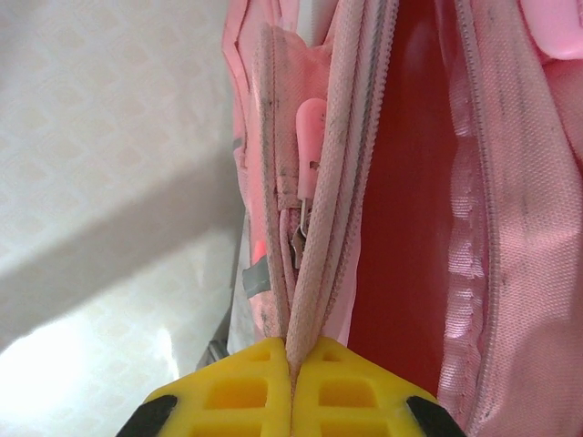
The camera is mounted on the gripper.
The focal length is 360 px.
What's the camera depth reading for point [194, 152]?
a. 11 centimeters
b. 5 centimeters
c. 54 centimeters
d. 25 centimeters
c
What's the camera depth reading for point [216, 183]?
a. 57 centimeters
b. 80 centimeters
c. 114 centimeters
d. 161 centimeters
a
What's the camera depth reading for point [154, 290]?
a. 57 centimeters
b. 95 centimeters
a
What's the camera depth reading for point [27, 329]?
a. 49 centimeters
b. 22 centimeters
a
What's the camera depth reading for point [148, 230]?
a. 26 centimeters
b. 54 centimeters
b
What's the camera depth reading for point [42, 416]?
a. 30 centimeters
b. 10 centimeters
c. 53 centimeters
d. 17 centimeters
c
